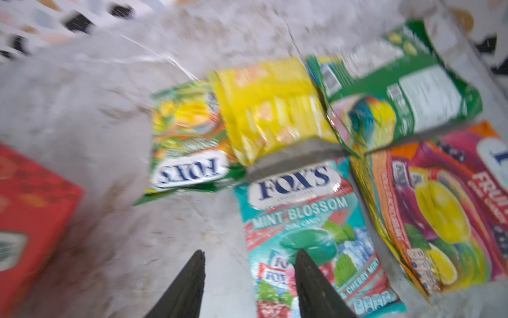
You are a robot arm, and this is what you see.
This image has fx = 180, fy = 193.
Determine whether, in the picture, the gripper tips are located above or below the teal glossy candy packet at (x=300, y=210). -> below
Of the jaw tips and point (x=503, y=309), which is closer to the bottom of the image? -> point (x=503, y=309)
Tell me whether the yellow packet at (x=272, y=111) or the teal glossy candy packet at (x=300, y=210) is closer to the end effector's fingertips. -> the teal glossy candy packet
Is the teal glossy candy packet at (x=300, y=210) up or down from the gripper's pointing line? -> down
